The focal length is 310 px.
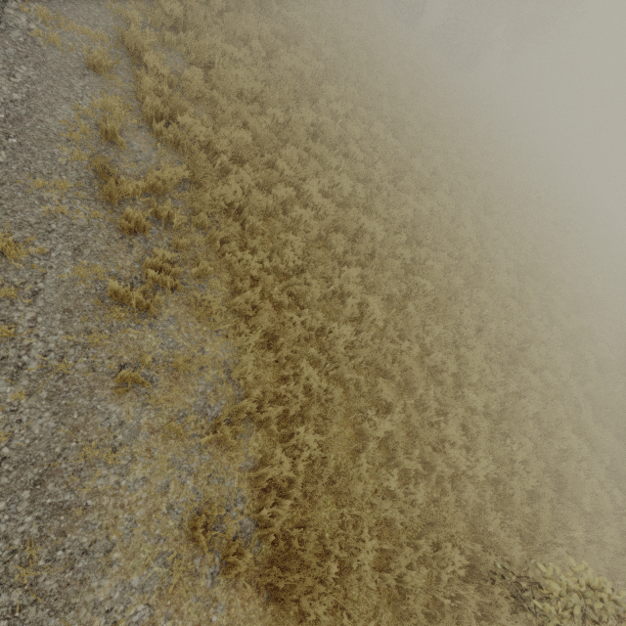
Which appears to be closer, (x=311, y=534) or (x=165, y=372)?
(x=311, y=534)

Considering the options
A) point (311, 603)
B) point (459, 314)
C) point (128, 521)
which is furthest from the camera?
point (459, 314)

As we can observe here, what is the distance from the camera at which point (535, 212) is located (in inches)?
771

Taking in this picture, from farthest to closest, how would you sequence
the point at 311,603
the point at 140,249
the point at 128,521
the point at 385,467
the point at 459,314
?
1. the point at 459,314
2. the point at 385,467
3. the point at 140,249
4. the point at 311,603
5. the point at 128,521

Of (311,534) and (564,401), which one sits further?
(564,401)

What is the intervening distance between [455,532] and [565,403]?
6.87 meters

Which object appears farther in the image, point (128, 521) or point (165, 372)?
point (165, 372)

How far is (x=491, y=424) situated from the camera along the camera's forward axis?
25.8ft

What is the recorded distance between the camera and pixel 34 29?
597 cm

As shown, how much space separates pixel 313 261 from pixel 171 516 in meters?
4.95

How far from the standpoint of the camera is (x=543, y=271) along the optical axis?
14.5m

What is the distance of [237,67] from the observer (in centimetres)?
929

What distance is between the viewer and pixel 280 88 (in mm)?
9320

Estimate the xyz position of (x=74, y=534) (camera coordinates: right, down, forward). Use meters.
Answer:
(-2.41, 2.24, 3.16)

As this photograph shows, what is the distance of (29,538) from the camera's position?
9.84 feet

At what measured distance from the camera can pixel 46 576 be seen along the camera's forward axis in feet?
9.66

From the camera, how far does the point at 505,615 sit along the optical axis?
4883 millimetres

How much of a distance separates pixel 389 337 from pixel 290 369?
2.85 m

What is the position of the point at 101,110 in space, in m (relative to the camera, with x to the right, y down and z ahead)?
(-4.02, -3.85, 5.94)

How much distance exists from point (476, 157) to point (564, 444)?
17.2m

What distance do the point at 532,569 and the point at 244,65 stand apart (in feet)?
47.4

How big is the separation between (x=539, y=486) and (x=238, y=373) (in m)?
7.16
